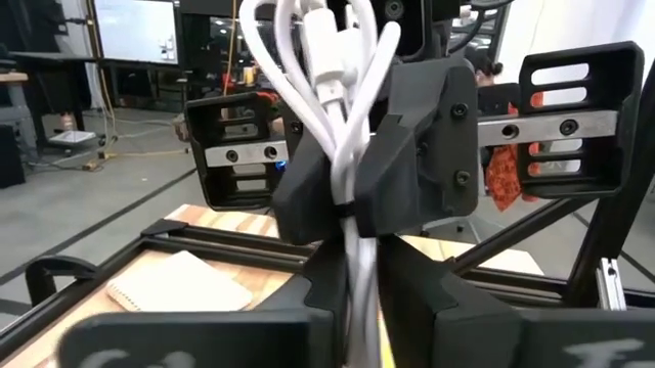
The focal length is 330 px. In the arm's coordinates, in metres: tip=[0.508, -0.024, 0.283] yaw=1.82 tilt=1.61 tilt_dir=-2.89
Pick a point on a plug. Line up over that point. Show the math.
Plug: pixel (330, 51)
Spot straight below the gripper: (361, 244)
Offset right in the image ≈ -0.015 m
Offset up in the image ≈ 0.002 m
Image right, in the arm's axes = (cos(yaw), sin(yaw)) = (cos(1.82), sin(1.82)) = (-0.247, 0.969)
Image up, in the arm's axes = (-sin(yaw), cos(yaw)) = (-0.969, -0.247)
Move = offset right · image right + offset up · image up = -0.015 · (-0.247, 0.969) + 0.002 · (-0.969, -0.247) = (0.002, -0.015) m
New position = tip + move = (0.508, -0.024) + (0.002, -0.015) = (0.510, -0.039) m
Distance to move = √(0.002² + (-0.015)²) = 0.015 m
Lined up to begin with (within 0.02 m)? 0.015 < 0.02, so yes
